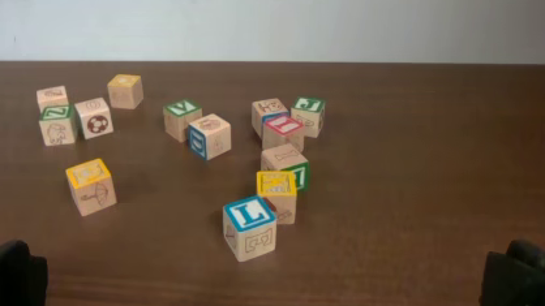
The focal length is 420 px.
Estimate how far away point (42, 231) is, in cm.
32.9
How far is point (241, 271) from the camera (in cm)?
29.5
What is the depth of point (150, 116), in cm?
48.6
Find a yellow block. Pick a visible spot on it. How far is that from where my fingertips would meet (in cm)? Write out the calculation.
Where the fingertips would meet: pixel (240, 267), depth ≈ 9.5 cm
Yellow block: pixel (90, 172), depth ≈ 34.8 cm
Ahead = object depth − fingertip depth = 34.8 − 9.5 = 25.3 cm
Right of the fingertips ≈ -12.4 cm
Down from the fingertips ≈ 1.5 cm
Straight-line distance = √(ahead² + right² + down²) = √(25.3² + (-12.4)² + 1.5²) = 28.2 cm
